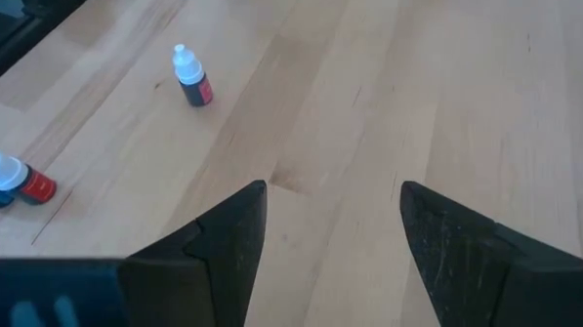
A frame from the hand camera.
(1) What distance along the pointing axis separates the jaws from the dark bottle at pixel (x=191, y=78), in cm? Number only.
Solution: 11.2
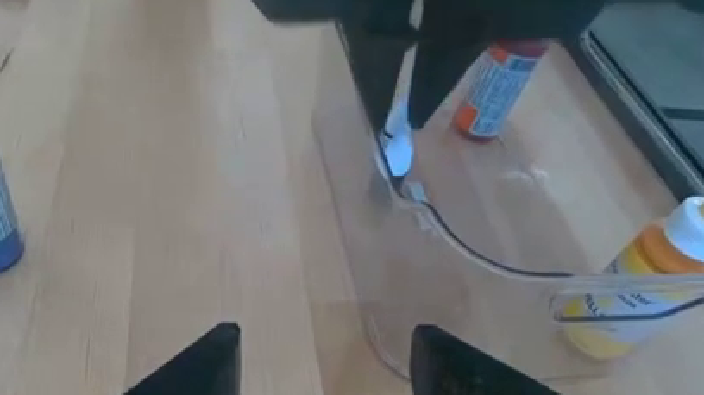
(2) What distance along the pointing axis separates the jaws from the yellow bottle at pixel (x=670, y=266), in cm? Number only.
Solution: 13.6
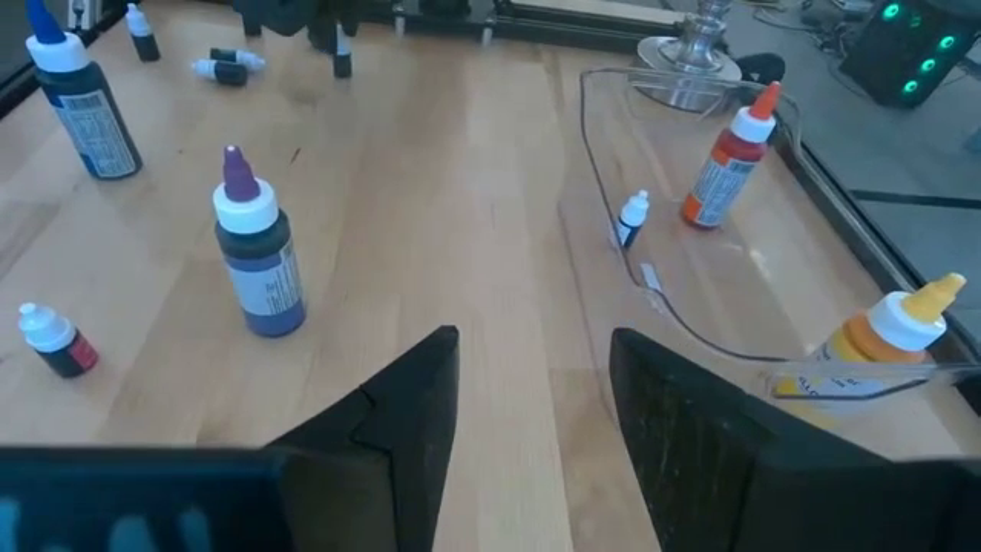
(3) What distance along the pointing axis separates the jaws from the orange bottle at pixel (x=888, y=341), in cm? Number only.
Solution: 11.7
